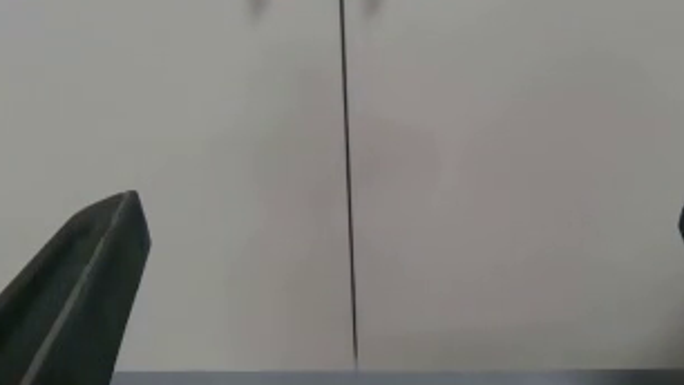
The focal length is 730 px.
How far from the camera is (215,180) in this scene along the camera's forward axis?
0.642m

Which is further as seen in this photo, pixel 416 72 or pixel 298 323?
pixel 298 323

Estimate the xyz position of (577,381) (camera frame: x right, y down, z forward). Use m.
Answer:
(0.299, 0.239, 0.887)

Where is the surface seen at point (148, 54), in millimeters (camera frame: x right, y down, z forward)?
(-148, -105, 568)

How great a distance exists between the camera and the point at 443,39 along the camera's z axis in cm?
55.5

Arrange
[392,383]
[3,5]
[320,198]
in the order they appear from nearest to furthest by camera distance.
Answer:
1. [3,5]
2. [320,198]
3. [392,383]

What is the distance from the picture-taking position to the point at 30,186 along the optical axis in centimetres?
64.9

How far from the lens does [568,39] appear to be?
0.552 meters

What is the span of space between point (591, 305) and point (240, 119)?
1.330 ft

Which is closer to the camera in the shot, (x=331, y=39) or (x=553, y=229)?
(x=331, y=39)

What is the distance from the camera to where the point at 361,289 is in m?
0.726

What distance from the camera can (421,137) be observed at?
24.07 inches

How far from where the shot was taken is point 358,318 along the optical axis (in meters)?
0.752

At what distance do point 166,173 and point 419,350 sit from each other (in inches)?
13.29

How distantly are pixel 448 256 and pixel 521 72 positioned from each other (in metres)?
0.203

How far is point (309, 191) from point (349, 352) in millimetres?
228

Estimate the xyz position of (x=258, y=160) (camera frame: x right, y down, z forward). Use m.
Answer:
(-0.071, -0.027, 0.628)

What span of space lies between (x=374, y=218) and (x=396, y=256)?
0.053 meters

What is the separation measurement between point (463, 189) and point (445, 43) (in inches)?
5.64

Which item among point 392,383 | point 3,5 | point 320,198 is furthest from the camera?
point 392,383

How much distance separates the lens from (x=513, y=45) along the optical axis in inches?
21.93

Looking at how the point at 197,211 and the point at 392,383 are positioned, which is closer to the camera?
the point at 197,211

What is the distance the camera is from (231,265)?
2.313 feet
